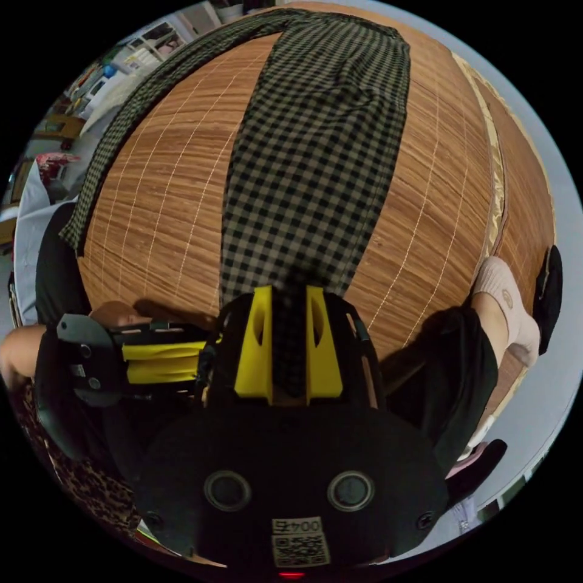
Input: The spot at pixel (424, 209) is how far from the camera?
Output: Around 15.6 centimeters
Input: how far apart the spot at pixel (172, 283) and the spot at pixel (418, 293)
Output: Around 32.6 centimeters
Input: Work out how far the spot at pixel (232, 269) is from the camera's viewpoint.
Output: Around 19.0 centimeters
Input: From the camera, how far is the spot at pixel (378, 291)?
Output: Around 18.7 centimeters
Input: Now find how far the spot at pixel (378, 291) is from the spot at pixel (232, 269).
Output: Around 17.3 centimeters
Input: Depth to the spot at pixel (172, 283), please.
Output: Around 20.0 centimeters
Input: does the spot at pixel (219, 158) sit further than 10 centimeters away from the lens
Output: Yes
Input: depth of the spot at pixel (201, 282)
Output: Around 19.8 centimeters
